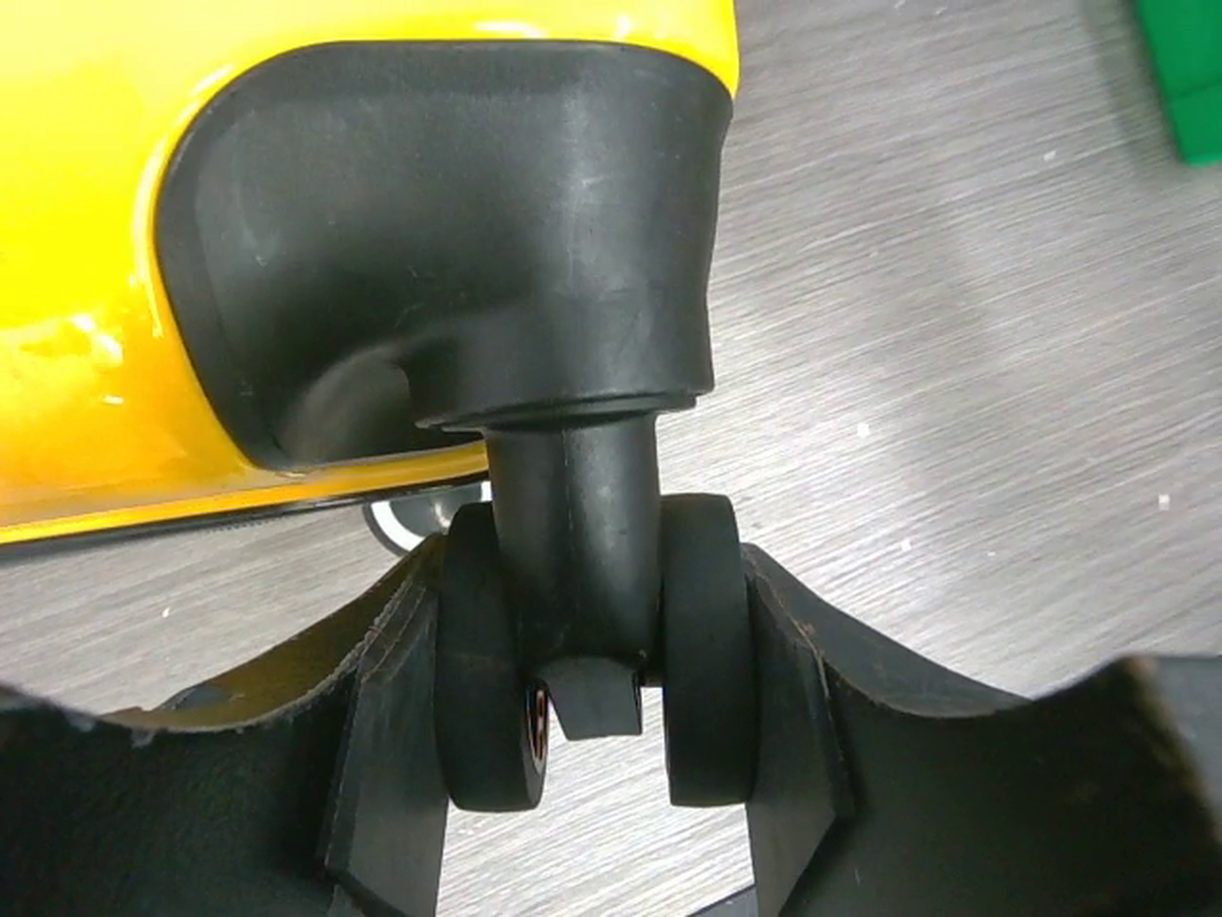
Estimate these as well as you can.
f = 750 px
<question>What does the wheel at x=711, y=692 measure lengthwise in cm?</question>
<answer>It's about 5 centimeters long.</answer>
